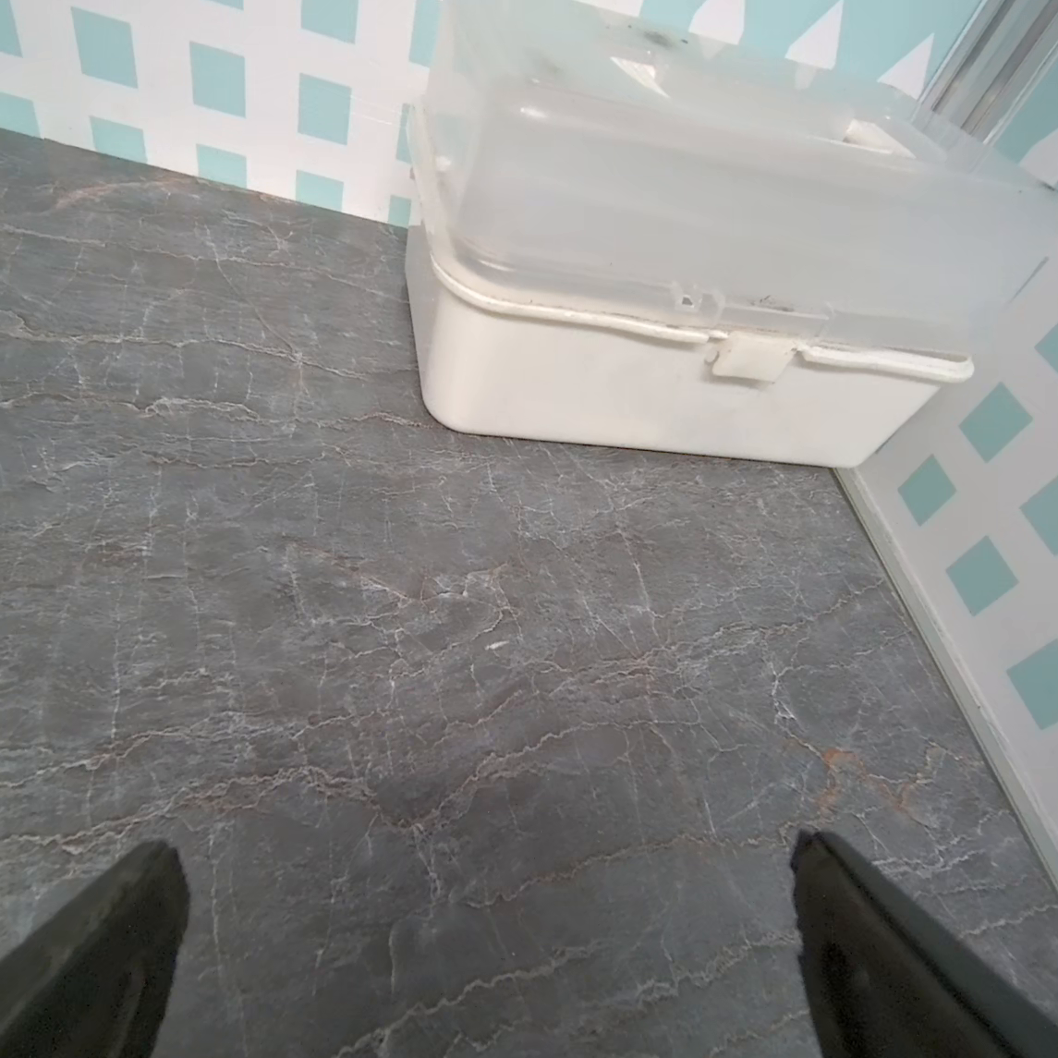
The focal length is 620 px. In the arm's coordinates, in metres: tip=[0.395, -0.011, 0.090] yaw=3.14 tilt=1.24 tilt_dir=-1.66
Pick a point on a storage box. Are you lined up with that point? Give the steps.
Storage box: at (720, 255)
Going straight down, the gripper lands at: (406, 995)
Error right in the image ~ 0.086 m
Error up in the image ~ 0.208 m
Image right, in the arm's axes = (cos(yaw), sin(yaw)) = (cos(3.14), sin(3.14)) = (-1.000, 0.002)
Image up, in the arm's axes = (-sin(yaw), cos(yaw)) = (-0.002, -1.000)
Move = error right * image right + error up * image up = 0.086 * (-1.000, 0.002) + 0.208 * (-0.002, -1.000) = (-0.086, -0.208) m
Goal = tip + move = (0.395, -0.011) + (-0.086, -0.208) = (0.309, -0.219) m
Distance to move = sqrt((-0.086)**2 + (-0.208)**2) = 0.225 m
Lined up (within 0.02 m)? 0.225 >= 0.02, so no
